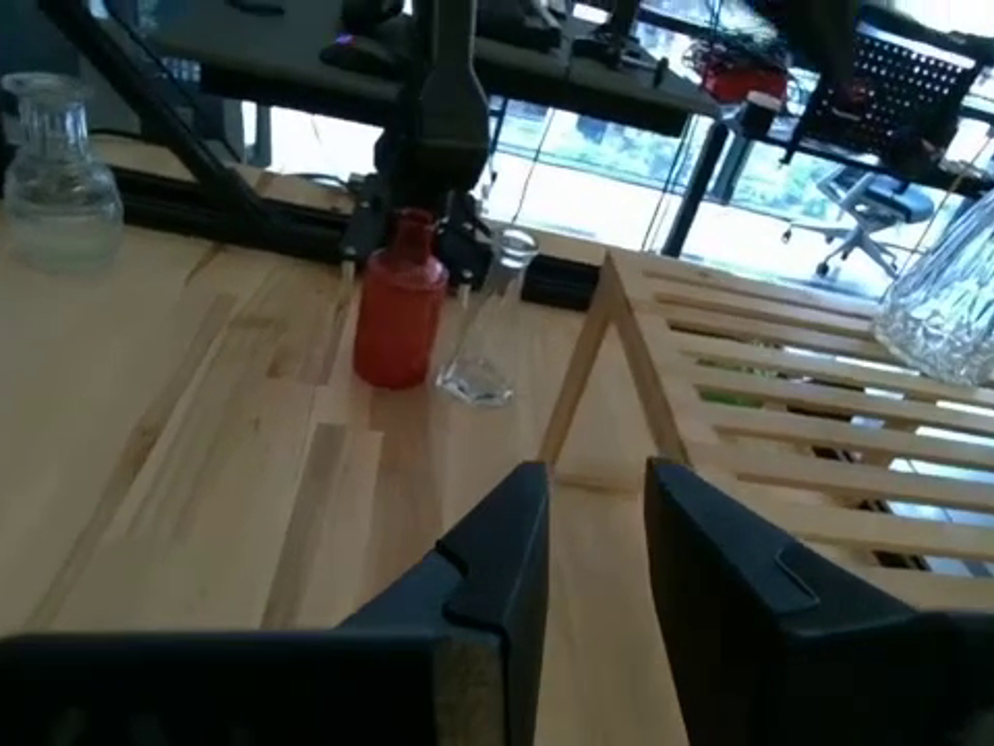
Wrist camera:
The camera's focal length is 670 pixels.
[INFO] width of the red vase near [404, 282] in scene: 5 centimetres
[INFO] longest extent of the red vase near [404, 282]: 13 centimetres
